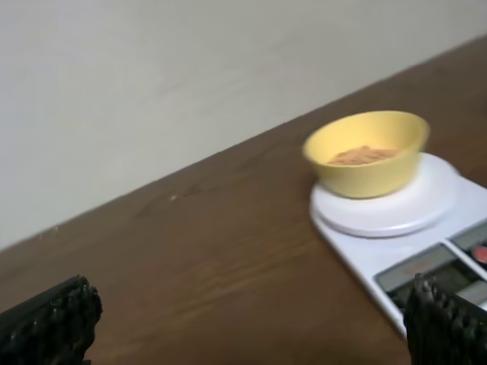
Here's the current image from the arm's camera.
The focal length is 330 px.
Jaw opening for the pale yellow bowl?
~10.3 centimetres
What's the distance from my viewpoint to the pale yellow bowl?
~37.4 centimetres
